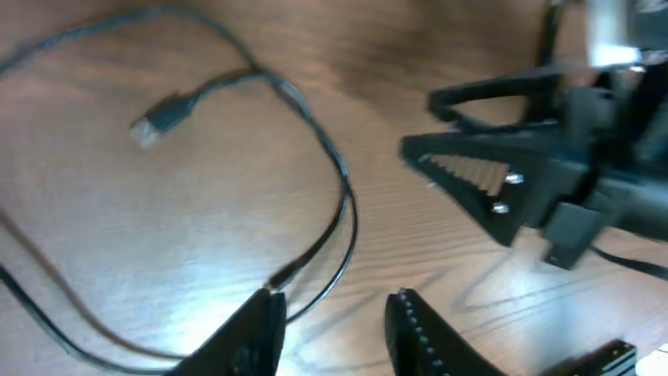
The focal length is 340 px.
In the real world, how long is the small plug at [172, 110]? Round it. Roughly 5 centimeters.
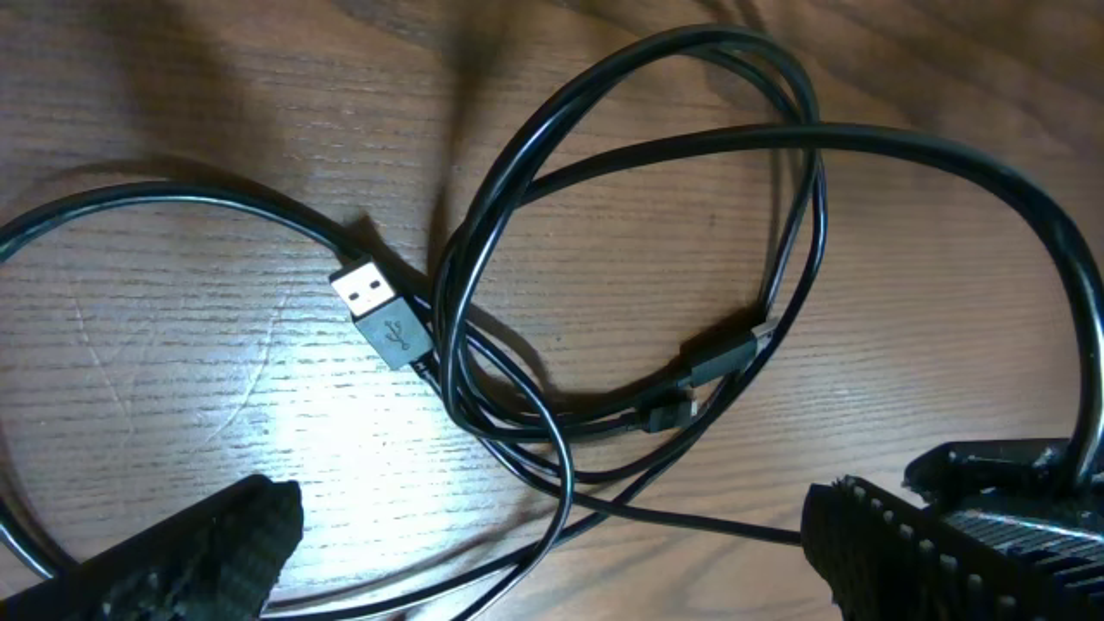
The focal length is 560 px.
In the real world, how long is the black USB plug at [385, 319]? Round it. Roughly 3 centimeters.
